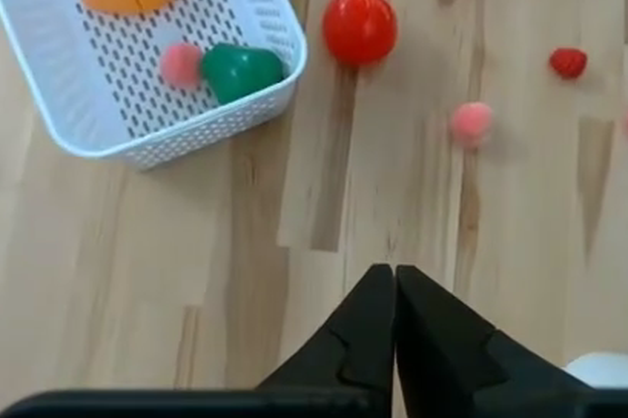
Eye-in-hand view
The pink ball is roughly 1.0in across.
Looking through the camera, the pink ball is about 13.3in away.
